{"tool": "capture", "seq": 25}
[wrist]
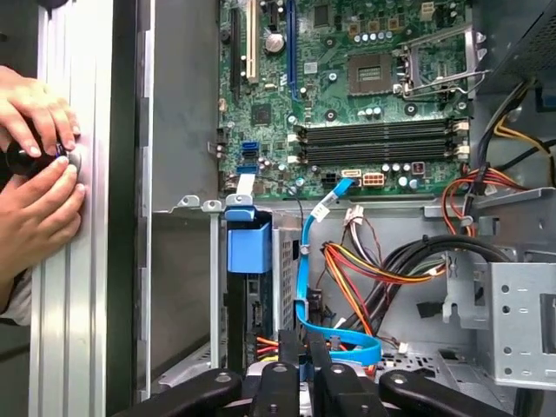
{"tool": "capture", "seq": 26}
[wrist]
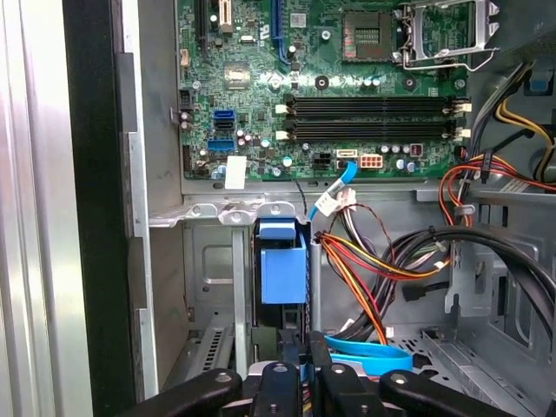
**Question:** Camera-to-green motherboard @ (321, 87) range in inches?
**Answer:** approximately 11.4 inches

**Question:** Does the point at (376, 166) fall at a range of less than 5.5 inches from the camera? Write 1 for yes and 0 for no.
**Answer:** 0

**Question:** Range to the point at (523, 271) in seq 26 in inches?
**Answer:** approximately 8.6 inches

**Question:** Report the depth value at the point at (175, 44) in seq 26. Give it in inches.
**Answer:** approximately 11.2 inches

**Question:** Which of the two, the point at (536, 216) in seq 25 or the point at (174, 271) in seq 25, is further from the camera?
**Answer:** the point at (174, 271) in seq 25

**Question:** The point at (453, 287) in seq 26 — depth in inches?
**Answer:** approximately 10.5 inches

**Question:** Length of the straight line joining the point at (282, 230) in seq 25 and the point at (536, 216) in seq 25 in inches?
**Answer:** approximately 5.9 inches

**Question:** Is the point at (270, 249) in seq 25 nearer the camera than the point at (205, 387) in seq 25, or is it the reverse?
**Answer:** the point at (205, 387) in seq 25

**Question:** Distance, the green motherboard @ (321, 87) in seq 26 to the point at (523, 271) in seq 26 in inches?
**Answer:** approximately 7.9 inches

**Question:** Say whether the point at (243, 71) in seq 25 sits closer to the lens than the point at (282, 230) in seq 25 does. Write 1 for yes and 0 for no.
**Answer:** 0

